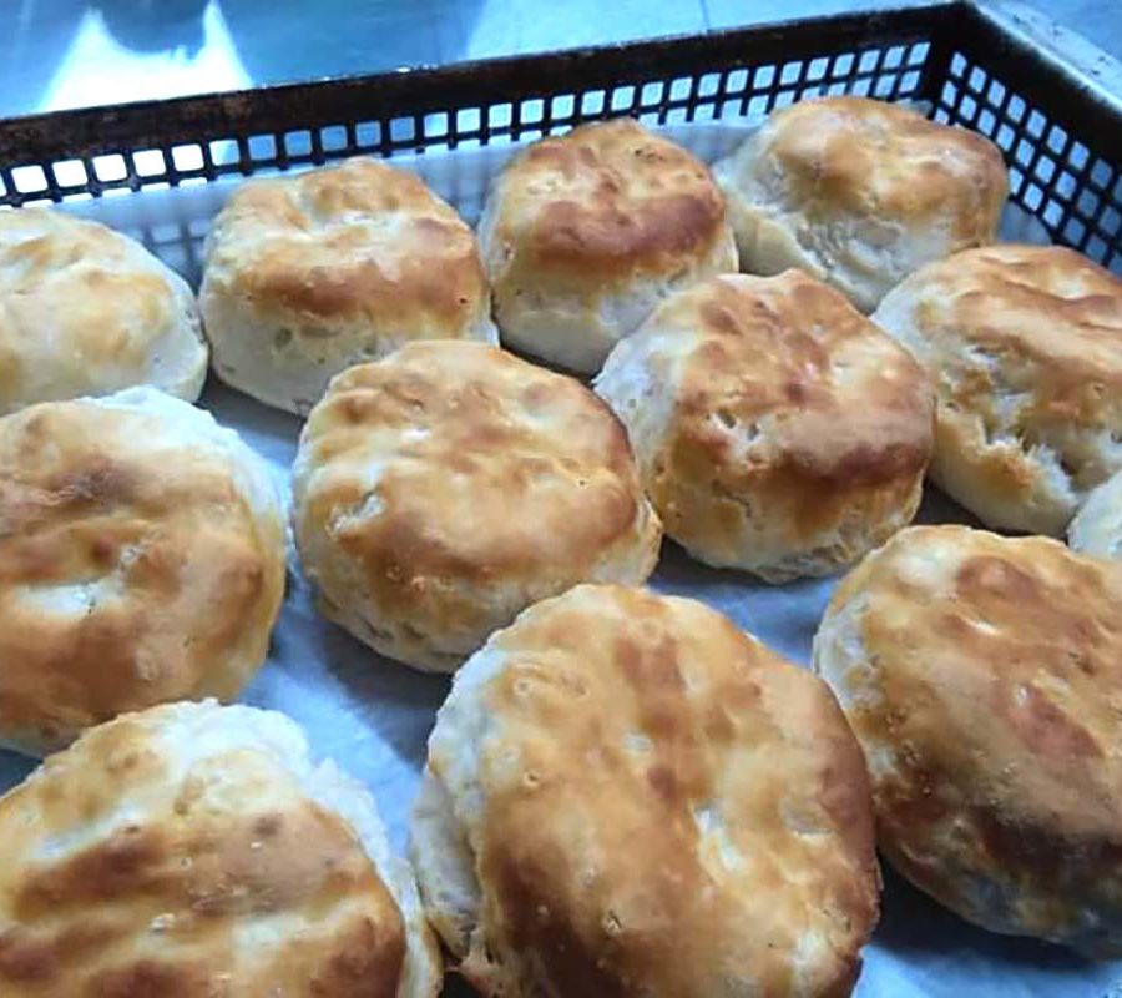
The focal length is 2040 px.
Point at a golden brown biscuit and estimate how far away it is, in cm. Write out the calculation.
Location: (463, 497)
Opposite edges: (296, 519), (637, 474)
Apparent span = sqrt((637 - 296)^2 + (519 - 474)^2) = 344 px
Actual span: about 7.3 cm
Depth = focal length * actual span / apparent span = 2040 * 7.3 / 344 = 43.3 cm
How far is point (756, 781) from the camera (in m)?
0.39
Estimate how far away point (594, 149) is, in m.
0.52
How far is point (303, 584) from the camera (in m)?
0.45
